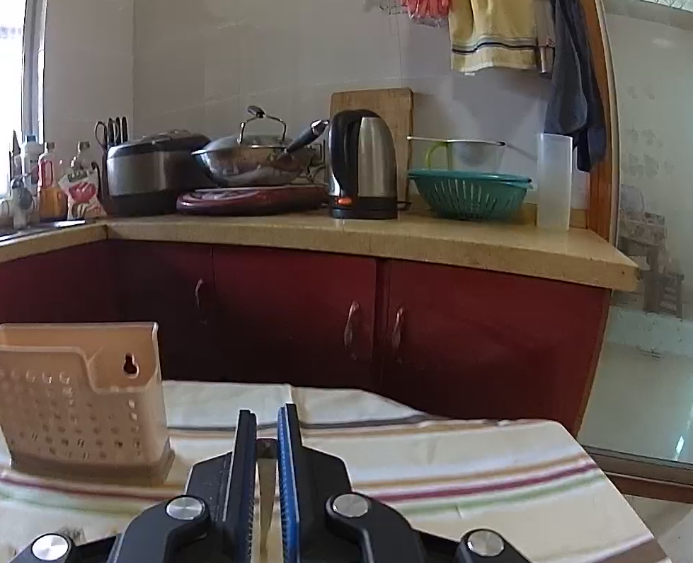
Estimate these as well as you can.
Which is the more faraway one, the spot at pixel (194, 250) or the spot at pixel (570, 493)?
The spot at pixel (194, 250) is further.

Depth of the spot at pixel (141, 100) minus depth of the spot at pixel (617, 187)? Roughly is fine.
Around 60 centimeters deeper.

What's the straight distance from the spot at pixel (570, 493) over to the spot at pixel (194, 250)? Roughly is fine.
Best guess: 81 centimeters.

